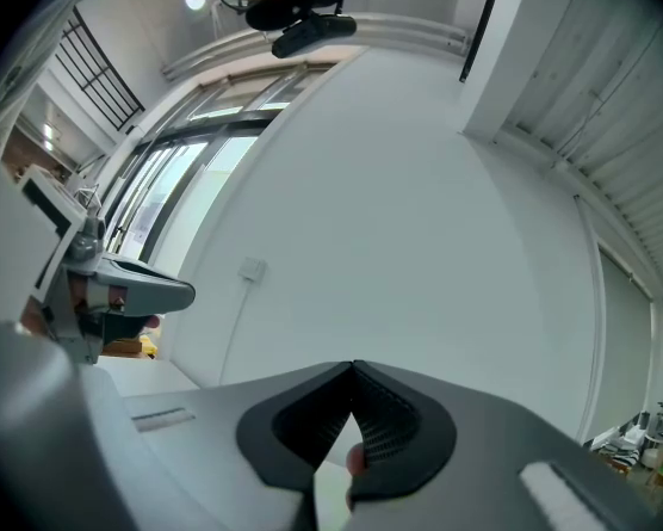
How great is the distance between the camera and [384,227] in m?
0.66

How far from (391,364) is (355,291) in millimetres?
270

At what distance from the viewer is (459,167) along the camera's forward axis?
70.3 centimetres

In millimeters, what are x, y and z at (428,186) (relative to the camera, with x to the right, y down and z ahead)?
(420, -354, 689)

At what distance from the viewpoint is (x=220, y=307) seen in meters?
0.65

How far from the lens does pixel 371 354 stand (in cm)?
53.0

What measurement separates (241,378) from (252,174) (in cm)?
90.9

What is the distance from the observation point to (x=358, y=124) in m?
0.87

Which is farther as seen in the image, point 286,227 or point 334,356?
point 286,227

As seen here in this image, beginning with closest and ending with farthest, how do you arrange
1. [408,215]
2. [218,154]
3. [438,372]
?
[438,372], [408,215], [218,154]

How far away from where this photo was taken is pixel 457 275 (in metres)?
0.56

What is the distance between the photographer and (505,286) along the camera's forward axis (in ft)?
1.69

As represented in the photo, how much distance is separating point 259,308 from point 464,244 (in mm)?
823

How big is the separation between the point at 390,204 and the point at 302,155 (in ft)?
1.69

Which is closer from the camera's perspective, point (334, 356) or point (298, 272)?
point (334, 356)

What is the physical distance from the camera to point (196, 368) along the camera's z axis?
0.58m

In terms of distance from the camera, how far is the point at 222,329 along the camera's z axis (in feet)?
2.04

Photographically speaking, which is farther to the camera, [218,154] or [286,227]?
[218,154]

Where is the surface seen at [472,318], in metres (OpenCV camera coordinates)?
(0.498, 0.186, 0.508)

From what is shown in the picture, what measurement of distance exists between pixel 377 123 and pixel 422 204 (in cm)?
60.5

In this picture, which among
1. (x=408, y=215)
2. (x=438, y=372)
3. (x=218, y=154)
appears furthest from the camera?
(x=218, y=154)

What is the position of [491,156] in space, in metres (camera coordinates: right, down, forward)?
(0.900, -0.647, 0.709)

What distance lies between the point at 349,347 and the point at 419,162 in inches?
34.00
